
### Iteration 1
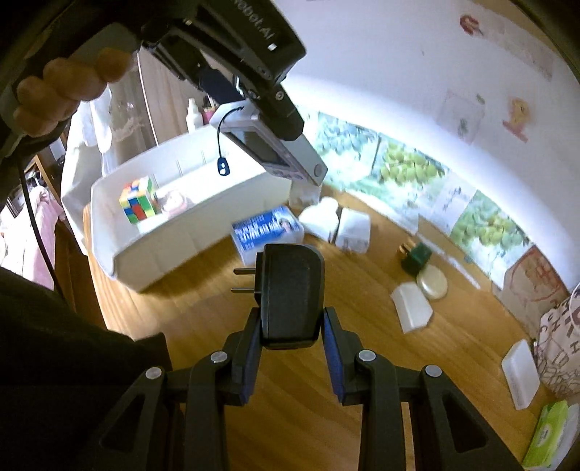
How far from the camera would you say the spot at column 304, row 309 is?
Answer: 4.2 inches
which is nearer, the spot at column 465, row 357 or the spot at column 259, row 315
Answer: the spot at column 259, row 315
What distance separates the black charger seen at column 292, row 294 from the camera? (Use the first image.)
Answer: 4.3 inches
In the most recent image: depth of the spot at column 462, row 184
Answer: 11.6 inches

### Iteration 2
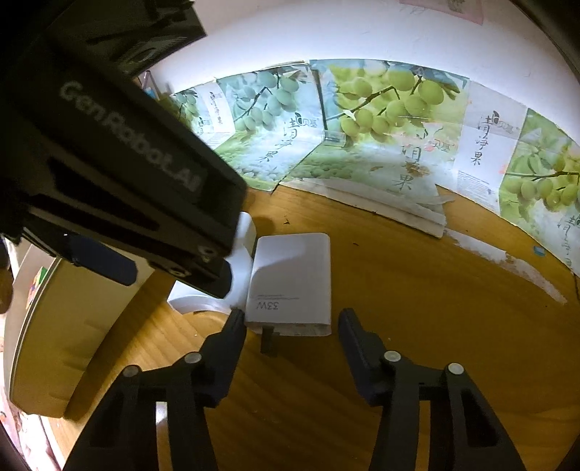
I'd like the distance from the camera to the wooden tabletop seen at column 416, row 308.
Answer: 4.7 inches
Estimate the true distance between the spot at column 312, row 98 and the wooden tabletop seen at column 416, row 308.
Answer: 9.0 inches
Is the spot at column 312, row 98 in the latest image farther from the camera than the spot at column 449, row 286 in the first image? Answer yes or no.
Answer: no
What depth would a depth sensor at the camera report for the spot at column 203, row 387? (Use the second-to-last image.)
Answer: 2.3 inches
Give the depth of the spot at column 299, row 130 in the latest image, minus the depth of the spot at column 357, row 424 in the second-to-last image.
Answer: 2.7 inches
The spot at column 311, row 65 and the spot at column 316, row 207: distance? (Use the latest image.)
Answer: 6.1 inches
